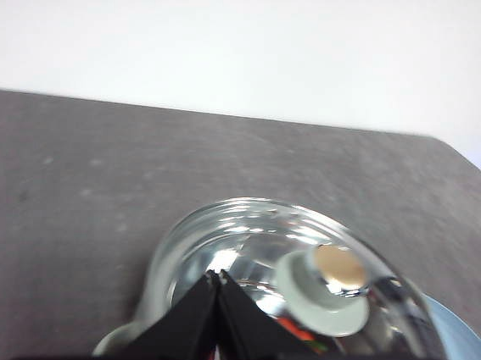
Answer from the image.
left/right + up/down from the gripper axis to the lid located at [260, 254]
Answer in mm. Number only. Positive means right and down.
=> [44, 110]
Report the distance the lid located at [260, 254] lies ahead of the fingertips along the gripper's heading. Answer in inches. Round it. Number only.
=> 9
